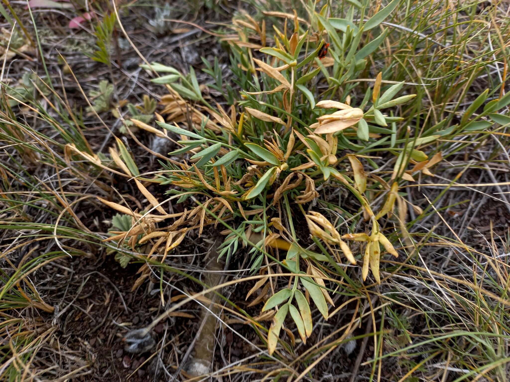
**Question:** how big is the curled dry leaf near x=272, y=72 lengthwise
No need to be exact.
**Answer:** roughly 23 mm

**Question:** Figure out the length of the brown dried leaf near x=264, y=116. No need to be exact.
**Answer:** roughly 22 mm

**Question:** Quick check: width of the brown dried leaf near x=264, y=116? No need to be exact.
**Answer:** roughly 4 mm

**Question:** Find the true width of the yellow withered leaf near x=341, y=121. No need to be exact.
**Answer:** roughly 8 mm

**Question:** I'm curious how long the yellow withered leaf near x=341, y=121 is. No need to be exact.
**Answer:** roughly 23 mm

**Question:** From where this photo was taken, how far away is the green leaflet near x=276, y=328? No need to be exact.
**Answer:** roughly 198 mm

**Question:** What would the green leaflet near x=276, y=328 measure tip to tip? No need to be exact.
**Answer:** roughly 25 mm

